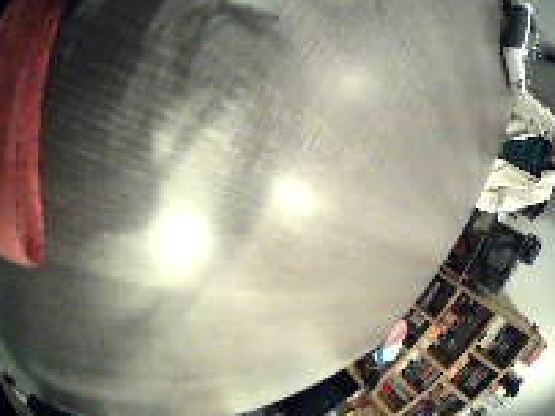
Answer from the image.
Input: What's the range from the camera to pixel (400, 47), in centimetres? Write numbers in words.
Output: Nine centimetres
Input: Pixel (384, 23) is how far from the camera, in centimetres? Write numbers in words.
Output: Eight centimetres
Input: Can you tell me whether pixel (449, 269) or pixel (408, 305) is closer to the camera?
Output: Pixel (408, 305)
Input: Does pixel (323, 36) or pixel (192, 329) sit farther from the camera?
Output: Pixel (192, 329)
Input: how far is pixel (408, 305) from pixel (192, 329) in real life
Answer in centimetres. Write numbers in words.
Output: Forty-four centimetres
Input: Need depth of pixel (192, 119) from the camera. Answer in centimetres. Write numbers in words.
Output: Seven centimetres
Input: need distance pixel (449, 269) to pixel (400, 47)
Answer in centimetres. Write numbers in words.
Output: One hundred ninety-three centimetres
